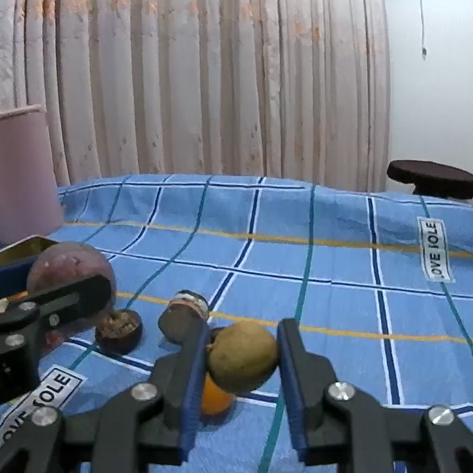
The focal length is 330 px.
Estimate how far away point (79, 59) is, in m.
0.917
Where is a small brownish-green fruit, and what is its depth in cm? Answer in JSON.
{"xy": [242, 355], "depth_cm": 10.4}
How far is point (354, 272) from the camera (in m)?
0.344
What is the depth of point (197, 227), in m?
0.456
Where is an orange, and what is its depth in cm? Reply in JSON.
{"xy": [215, 400], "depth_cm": 17.9}
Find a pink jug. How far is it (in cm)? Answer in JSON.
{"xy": [12, 140], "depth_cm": 40.4}
